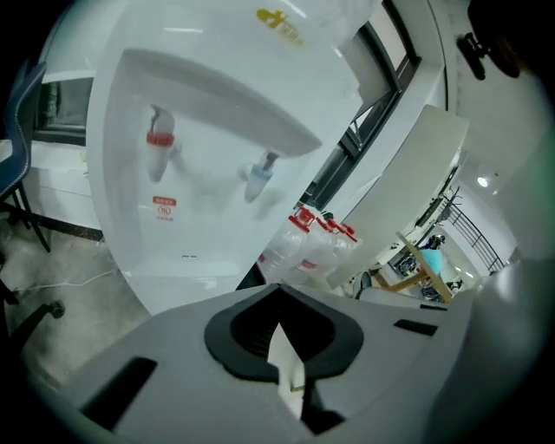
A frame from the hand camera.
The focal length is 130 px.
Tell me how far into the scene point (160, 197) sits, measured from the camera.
It's roughly 14.6 cm from the lens.
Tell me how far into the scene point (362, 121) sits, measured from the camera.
It's roughly 94.4 cm from the lens.
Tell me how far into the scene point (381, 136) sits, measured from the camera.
It's roughly 87.1 cm from the lens.
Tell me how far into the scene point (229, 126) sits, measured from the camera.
It's roughly 12.2 cm from the lens.
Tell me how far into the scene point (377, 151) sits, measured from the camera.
It's roughly 90.1 cm from the lens.
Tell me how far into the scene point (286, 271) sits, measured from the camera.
It's roughly 70.2 cm from the lens.
